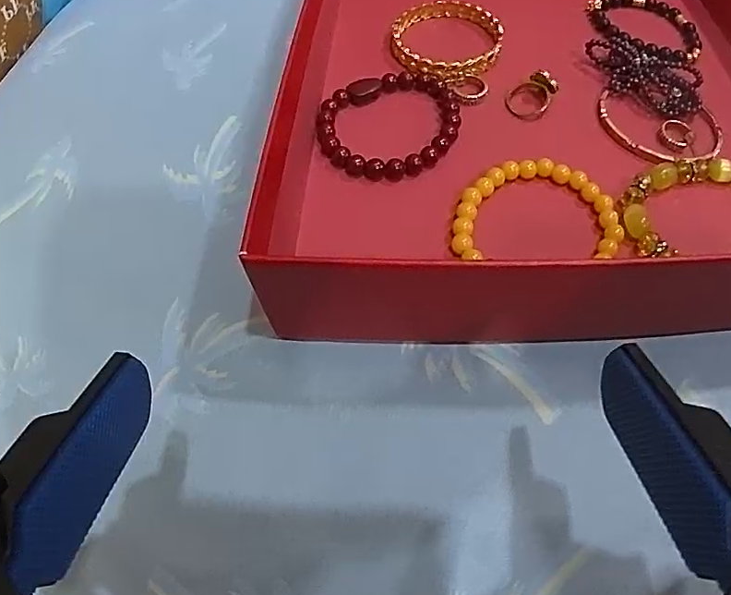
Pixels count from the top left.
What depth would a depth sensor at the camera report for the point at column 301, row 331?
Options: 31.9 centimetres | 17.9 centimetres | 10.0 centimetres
17.9 centimetres
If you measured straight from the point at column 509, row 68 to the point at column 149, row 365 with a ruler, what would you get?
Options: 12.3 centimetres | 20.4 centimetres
20.4 centimetres
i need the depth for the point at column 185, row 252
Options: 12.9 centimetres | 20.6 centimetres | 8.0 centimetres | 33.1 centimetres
20.6 centimetres
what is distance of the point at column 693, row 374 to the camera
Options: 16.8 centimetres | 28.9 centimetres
16.8 centimetres
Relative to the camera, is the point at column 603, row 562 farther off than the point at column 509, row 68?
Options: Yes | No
No
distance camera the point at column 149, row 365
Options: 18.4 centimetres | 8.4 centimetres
18.4 centimetres
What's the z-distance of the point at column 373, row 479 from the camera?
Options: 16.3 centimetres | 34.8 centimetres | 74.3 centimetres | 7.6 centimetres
16.3 centimetres
